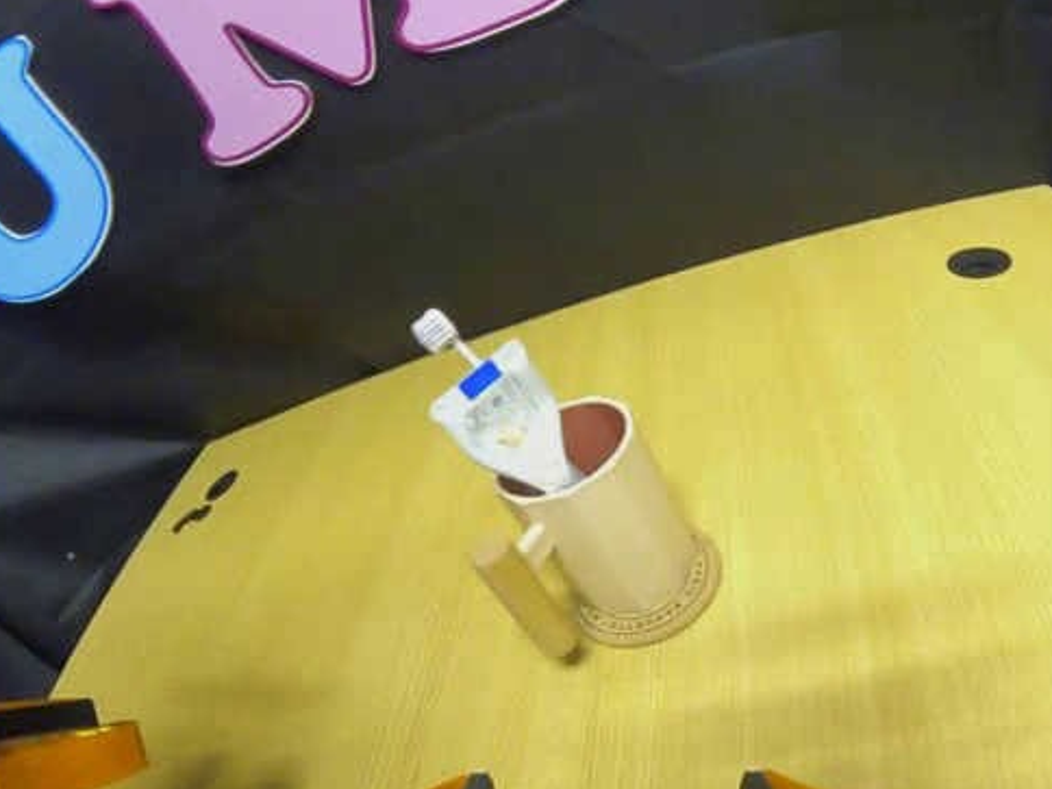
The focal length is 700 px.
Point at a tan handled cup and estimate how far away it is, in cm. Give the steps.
Pixel: (642, 566)
Endpoints: (495, 596), (667, 489)
Size in the image = √((667 − 495)² + (596 − 489)²) = 203 px
Actual size ≈ 10.0 cm
Depth = focal length × actual size ÷ size in the image = 700 × 10.0 ÷ 203 = 34.5 cm
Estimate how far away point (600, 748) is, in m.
0.31
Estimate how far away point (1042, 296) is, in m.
0.42
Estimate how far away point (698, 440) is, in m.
0.46
